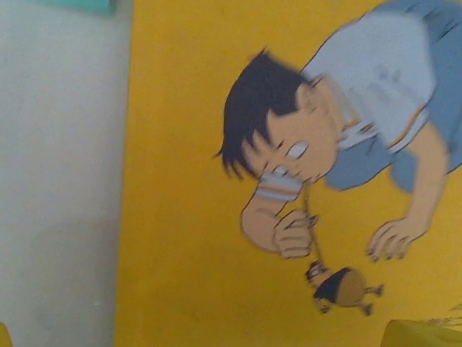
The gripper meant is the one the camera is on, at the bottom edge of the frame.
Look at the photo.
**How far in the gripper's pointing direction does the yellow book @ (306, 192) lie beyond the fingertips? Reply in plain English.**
32 mm or so.

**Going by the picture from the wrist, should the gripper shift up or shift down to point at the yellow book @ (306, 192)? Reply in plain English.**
Head up to aim at the yellow book @ (306, 192).

